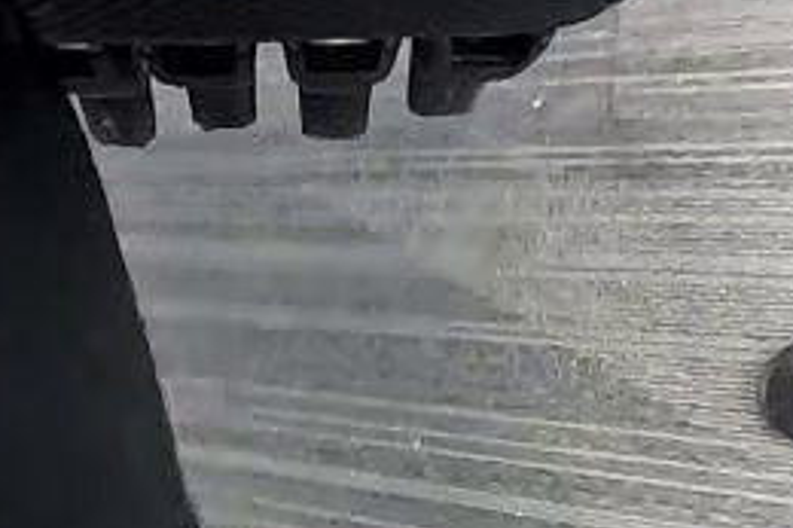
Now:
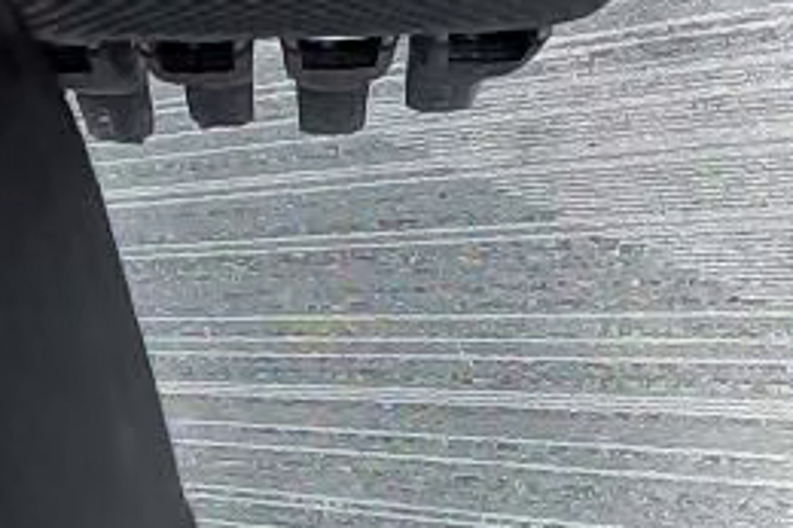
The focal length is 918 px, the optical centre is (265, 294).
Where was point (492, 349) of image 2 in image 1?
[445, 444]
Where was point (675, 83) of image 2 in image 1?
[644, 206]
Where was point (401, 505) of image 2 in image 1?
out of view
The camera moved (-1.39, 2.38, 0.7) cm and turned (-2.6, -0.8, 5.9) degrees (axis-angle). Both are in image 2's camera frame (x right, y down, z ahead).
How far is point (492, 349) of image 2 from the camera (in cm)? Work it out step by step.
Match in image 1: (445, 444)
Lens distortion: small
With the camera's turn undone = (445, 444) rotated by (2.6, 0.8, -5.9) degrees = (470, 382)
Disparity in y = 382 - 349 = 33 px
Pixels from centre = 382 - 294 = 88 px
Depth = (focal length · move down - pixels from centre · move ahead) / disparity = (918 · 2.38 - 88 · 0.7) / 33 = (2184.84 - 61.6) / 33 = 2123.24 / 33 = 64.3 cm
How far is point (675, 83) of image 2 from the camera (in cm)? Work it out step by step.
Match in image 1: (644, 206)
Lens distortion: small
With the camera's turn undone = (644, 206) rotated by (2.6, 0.8, -5.9) degrees = (648, 123)
Disparity in y = 123 - 83 = 40 px
Pixels from centre = 123 - 294 = -171 px
Depth = (focal length · move down - pixels from centre · move ahead) / disparity = (918 · 2.38 - (-171) · 0.7) / 40 = (2184.84 - (-119.7)) / 40 = 2304.54 / 40 = 57.6 cm
